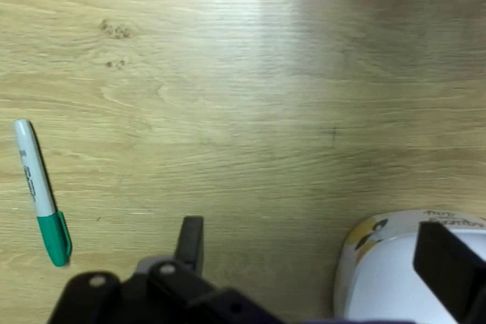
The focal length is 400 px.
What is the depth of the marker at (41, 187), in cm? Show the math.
Physical size ≈ 13.6 cm
Endpoints: (22, 118), (63, 265)
Size in the image = √((63 − 22)² + (265 − 118)²) = 153 px
Distance = focal length × physical size ÷ size in the image = 400 × 13.6 ÷ 153 = 35.6 cm
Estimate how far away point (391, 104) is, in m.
0.34
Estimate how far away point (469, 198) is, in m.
0.36
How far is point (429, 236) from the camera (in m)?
0.15
